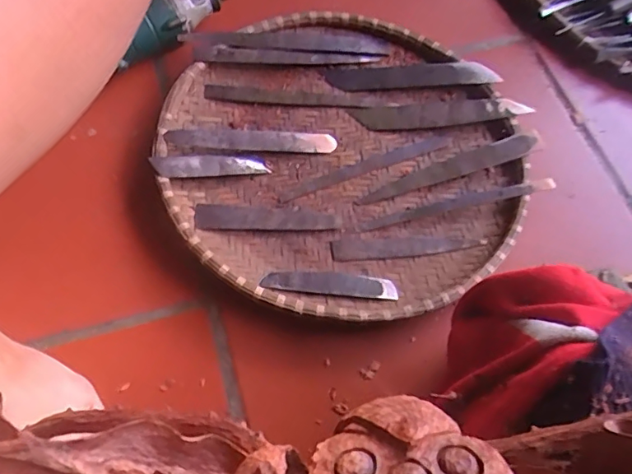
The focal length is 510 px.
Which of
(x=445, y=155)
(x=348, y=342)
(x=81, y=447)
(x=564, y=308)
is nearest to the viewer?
(x=81, y=447)

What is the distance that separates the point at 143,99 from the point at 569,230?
0.43 meters

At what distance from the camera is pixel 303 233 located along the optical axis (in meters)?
0.46

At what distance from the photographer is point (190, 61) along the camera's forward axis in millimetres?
511

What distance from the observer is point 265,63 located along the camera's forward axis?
1.729ft

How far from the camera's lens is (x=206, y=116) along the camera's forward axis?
0.50 metres

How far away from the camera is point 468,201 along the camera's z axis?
1.569ft

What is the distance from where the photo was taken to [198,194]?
1.520ft

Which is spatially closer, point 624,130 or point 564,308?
point 564,308

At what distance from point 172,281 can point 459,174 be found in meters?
0.28

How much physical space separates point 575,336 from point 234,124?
36.2 centimetres

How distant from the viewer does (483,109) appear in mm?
508

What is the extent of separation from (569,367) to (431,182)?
0.864 ft

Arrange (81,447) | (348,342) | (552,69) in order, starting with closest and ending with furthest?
1. (81,447)
2. (348,342)
3. (552,69)

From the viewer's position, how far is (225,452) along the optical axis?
0.14 meters

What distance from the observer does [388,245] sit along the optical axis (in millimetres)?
456

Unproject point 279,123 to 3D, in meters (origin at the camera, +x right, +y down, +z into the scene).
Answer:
(-0.036, -0.113, 0.512)

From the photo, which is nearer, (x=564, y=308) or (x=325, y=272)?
(x=564, y=308)

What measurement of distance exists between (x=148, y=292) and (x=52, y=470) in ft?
1.14

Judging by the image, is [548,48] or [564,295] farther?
[548,48]

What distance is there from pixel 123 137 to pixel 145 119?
27 mm

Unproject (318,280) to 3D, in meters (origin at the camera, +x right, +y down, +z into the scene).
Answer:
(0.002, 0.037, 0.434)

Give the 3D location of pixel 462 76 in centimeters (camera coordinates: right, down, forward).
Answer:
(14.9, -16.2, 52.1)
